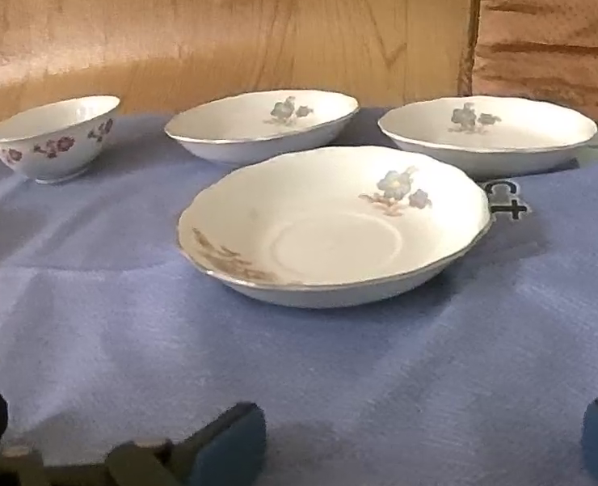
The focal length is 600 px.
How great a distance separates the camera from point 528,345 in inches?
6.91

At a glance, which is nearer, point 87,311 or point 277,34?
point 87,311

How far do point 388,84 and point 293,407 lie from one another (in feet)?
1.03

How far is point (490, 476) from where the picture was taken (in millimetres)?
140

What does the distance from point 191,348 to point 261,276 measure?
40 millimetres

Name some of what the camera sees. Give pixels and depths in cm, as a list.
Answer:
- plates [334,236]: 24.7 cm

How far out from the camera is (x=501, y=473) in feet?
0.46

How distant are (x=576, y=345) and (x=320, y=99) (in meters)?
0.25

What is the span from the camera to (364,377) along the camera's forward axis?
0.18 meters

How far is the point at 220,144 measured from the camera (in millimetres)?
315

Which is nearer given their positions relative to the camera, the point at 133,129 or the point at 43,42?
the point at 133,129

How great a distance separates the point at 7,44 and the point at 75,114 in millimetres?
206

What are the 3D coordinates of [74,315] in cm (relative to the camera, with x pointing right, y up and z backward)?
(-9.3, -2.8, -23.1)

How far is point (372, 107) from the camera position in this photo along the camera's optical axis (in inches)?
15.52

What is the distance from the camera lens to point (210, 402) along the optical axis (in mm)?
178

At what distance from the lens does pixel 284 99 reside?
0.39m

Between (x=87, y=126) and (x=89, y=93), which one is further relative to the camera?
(x=89, y=93)

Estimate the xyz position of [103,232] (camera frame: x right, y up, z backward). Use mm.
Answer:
(-100, 6, -291)
